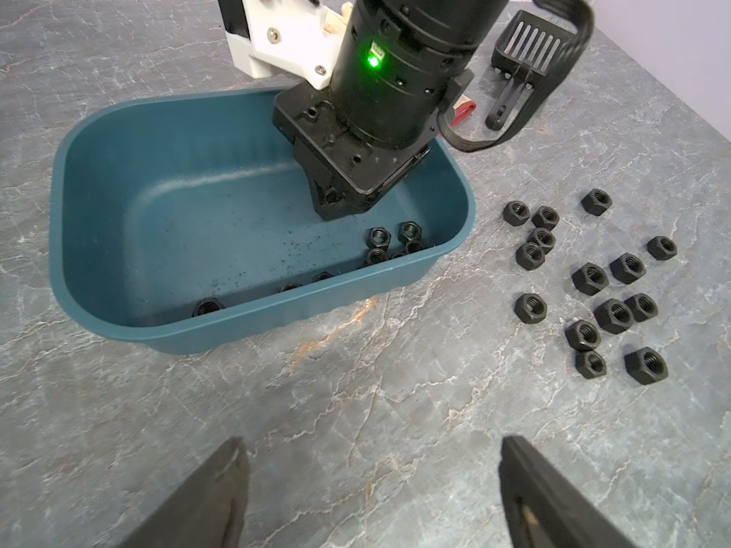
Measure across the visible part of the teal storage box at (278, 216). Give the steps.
Physical span ≈ 24.2 cm
Endpoints: (49, 235), (473, 200)
Apparent span = √((473 - 49)² + (235 - 200)²) = 425 px
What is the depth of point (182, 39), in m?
0.364
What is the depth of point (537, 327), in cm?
26.4
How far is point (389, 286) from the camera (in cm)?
23.6
